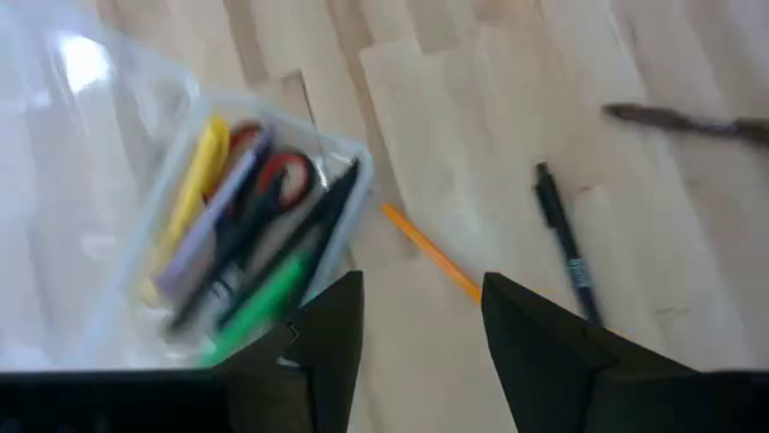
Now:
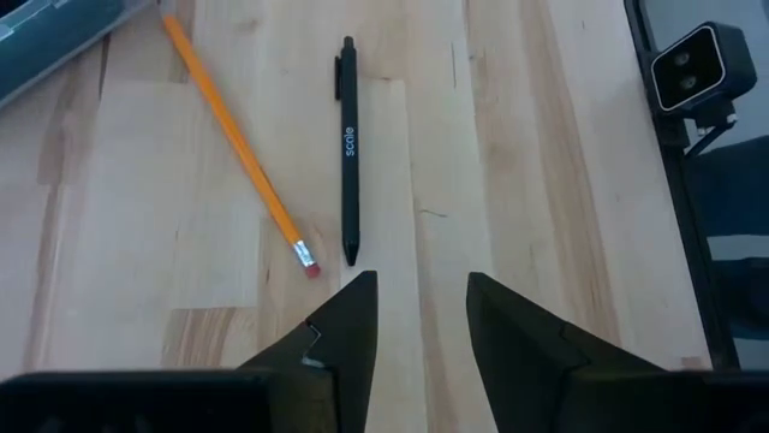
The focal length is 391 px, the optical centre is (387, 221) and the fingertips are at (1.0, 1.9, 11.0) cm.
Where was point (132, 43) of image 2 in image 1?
[362, 234]
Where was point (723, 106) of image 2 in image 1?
out of view
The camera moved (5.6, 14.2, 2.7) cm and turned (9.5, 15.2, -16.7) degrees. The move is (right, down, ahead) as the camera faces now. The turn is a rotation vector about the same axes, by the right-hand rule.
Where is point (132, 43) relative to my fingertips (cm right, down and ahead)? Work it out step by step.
Same point in image 1: (362, 234)
Lens distortion: small
With the camera's turn undone = (362, 234) rotated by (-9.5, -15.2, 16.7) degrees = (240, 278)
Shift in y = 278 - 43 = 235 px
Pixels from centre = 278 - 221 = 57 px
Depth = (focal length × move down - pixels from centre × move ahead) / shift = (391 × 14.2 - 57 × 2.7) / 235 = (5552.2 - 153.9) / 235 = 5398.3 / 235 = 23.0 cm
Right of the camera ≈ -15.3 cm
Down from the camera ≈ -10.6 cm
From the fingertips = (right, down, depth) - fingertips = (-15.3, -10.6, 23.0) - (1.0, 1.9, 11.0) = (-16.3, -12.5, 12.0) cm
Between the fingers? no
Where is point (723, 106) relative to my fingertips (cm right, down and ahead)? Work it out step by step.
Same point in image 1: out of view, so can't triangulate
Estimated depth ≈ 25.1 cm
Right of the camera ≈ 21.9 cm
Down from the camera ≈ -7.5 cm
From the fingertips = (right, down, depth) - fingertips = (21.9, -7.5, 25.1) - (1.0, 1.9, 11.0) = (20.9, -9.4, 14.1) cm
Between the fingers? no
